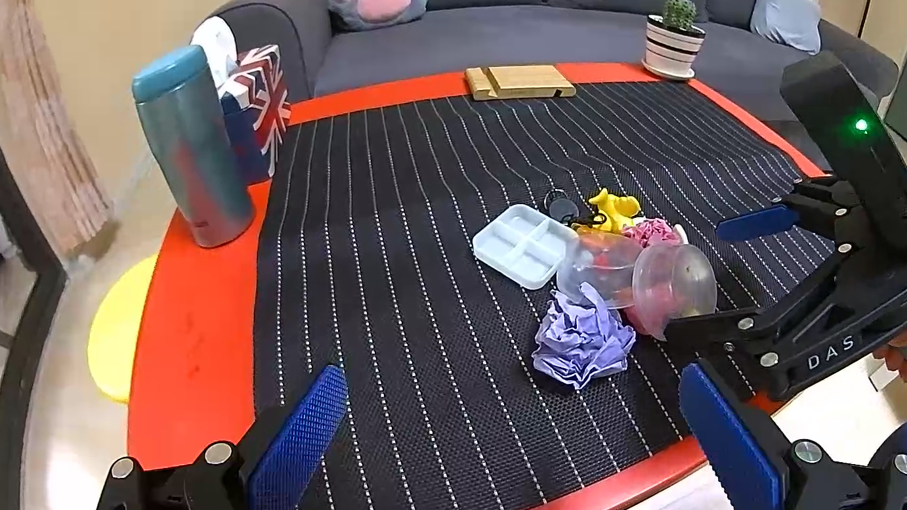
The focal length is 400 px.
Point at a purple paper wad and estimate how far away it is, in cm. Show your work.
Position in the image: (583, 342)
Edge pixels: (567, 383), (602, 299)
Size in pixels = sqrt((602 - 567)**2 + (383 - 299)**2) = 91 px
Actual size ~ 4.7 cm
Depth = focal length * actual size / size in pixels = 400 * 4.7 / 91 = 20.7 cm
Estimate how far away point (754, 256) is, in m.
0.291
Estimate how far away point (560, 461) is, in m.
0.181
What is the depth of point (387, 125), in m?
0.406
